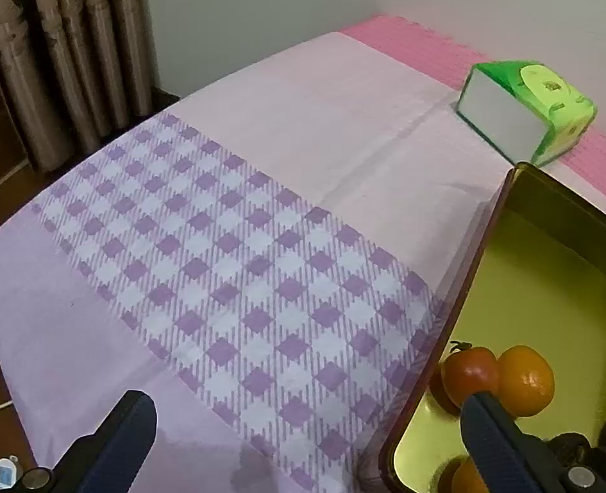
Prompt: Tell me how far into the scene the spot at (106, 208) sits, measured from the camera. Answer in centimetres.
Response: 25.2 centimetres.

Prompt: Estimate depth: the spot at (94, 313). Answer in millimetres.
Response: 207 millimetres.

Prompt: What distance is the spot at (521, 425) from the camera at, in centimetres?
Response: 18.9 centimetres.

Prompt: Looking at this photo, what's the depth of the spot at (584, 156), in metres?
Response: 0.368 metres.

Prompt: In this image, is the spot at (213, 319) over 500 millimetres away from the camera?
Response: Nope.

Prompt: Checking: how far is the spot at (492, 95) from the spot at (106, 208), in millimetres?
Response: 335 millimetres.

